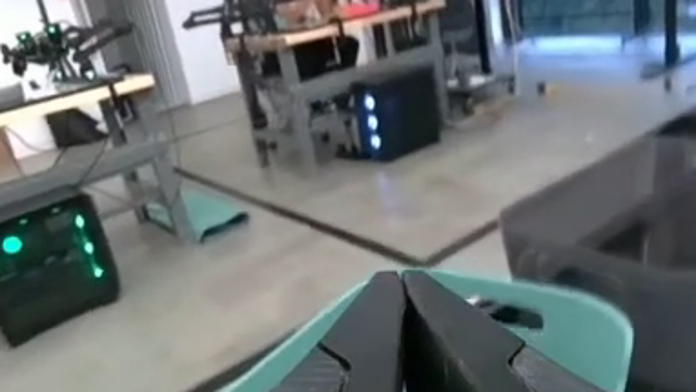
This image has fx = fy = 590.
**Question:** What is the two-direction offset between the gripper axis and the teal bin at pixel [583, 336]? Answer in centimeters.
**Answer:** 10.5 to the right; 10.6 down

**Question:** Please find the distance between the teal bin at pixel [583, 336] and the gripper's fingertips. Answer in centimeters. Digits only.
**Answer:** 21.0

